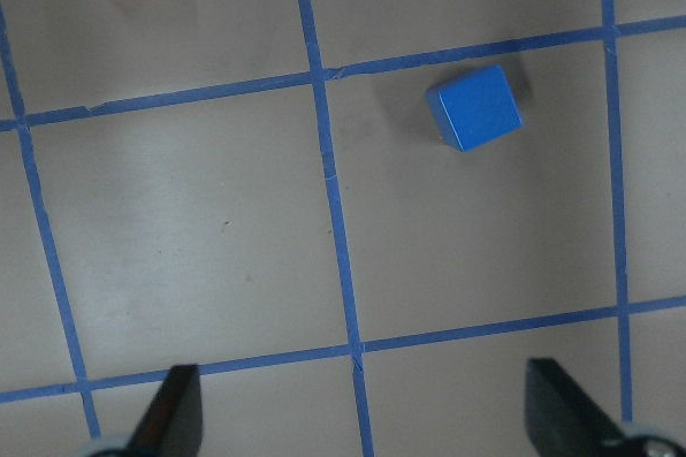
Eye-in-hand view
Relative to the gripper, how far over to the left or right is the blue block seen at [474, 108]? Reply in plain English. The off-center distance of the blue block seen at [474, 108] from the gripper centerline is 10.0cm right.
In the gripper's frame of reference, is the blue block seen at [474, 108] up or down from the jaws' axis, and how much? Reply in plain English. To bring the jaws onto the blue block seen at [474, 108] vertically in the wrist view, the gripper should travel 8.4cm up.
Along the gripper's pointing direction, would the blue block seen at [474, 108] lie beyond a 10cm advance? Yes or no? yes
